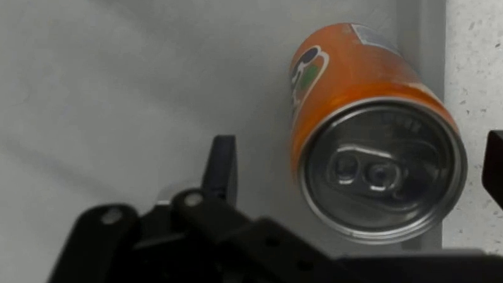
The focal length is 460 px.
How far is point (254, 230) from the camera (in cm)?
9.3
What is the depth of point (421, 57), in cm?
22.5
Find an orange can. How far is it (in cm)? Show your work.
Pixel: (371, 136)
Edges: (302, 193), (423, 85)
Size in pixels = sqrt((423 - 302)**2 + (193 - 85)**2) = 162 px
Physical size ~ 5.3 cm
Depth = focal length * physical size / size in pixels = 460 * 5.3 / 162 = 15.0 cm
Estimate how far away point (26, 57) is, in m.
0.247
